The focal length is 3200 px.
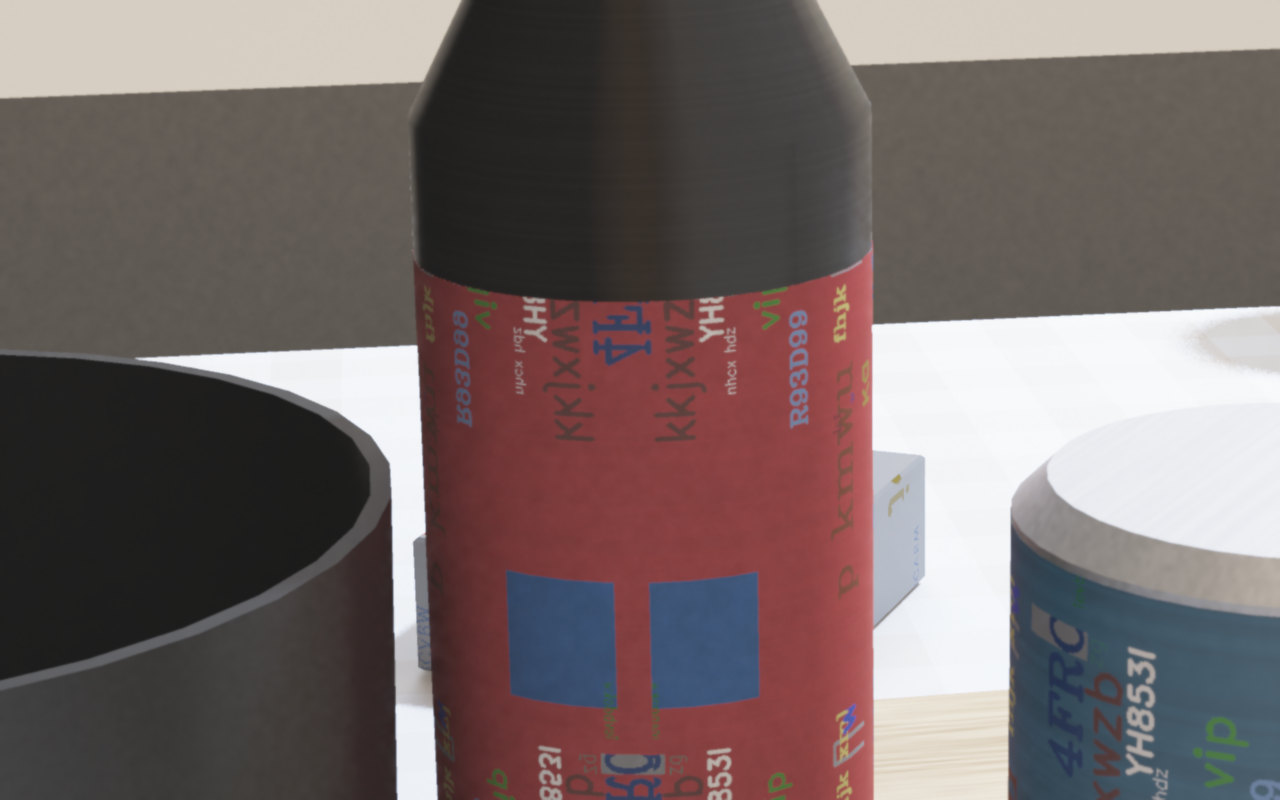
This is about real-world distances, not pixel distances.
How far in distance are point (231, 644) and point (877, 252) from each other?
3441mm

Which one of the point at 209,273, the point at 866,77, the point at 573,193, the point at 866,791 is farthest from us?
the point at 866,77

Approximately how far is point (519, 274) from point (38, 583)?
13.3cm

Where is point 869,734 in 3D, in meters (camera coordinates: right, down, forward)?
(0.035, 0.050, 0.481)

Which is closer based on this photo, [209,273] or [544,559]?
[544,559]

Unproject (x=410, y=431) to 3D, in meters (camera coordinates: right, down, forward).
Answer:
(-0.058, 0.008, 0.810)

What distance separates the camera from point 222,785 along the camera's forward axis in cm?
40.2

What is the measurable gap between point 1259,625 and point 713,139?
134mm

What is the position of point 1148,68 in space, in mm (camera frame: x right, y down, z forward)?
(787, -513, 4946)

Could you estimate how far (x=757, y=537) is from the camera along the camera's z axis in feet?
1.477

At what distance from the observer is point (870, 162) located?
0.460 meters

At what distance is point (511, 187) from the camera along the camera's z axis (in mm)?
438

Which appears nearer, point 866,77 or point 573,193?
point 573,193

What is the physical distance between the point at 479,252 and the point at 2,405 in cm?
11.8

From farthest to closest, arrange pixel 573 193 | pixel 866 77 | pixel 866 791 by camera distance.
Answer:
pixel 866 77 > pixel 866 791 > pixel 573 193

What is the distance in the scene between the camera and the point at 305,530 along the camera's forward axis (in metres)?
0.495

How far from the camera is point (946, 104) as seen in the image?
470.2cm

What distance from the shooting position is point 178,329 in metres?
3.544

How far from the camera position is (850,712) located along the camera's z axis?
47.1cm

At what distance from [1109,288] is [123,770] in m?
3.294

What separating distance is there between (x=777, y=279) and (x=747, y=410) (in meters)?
0.019

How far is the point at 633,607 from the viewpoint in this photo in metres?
0.449
